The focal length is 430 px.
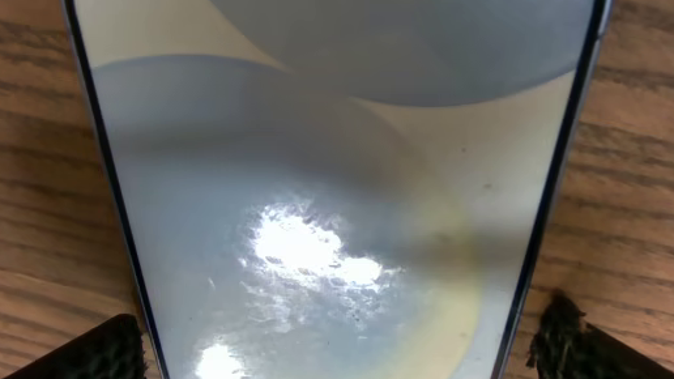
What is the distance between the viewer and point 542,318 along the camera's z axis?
94mm

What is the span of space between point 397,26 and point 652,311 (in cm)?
8.4

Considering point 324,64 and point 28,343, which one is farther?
point 28,343

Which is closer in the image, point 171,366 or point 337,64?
point 337,64

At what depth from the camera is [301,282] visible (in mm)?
86

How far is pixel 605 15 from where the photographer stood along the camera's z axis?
6.4 cm

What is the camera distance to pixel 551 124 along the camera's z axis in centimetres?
7.2

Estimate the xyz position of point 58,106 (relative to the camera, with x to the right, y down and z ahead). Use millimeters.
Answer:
(-50, -15, 74)

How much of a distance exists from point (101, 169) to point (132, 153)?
1.0 cm

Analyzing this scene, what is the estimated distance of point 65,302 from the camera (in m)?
0.097

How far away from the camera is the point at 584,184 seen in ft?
0.260

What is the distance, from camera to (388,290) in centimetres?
8.7

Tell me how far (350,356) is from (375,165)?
4.7cm

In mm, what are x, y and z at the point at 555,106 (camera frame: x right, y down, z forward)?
(36, -14, 71)

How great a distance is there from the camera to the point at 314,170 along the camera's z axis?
7.5 cm

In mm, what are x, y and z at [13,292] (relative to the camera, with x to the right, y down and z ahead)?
(-75, 24, 95)

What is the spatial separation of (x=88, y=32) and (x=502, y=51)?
0.214ft

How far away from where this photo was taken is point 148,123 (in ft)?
0.236

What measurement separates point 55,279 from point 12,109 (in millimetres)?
39

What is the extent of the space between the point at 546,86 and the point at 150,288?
3.39 inches
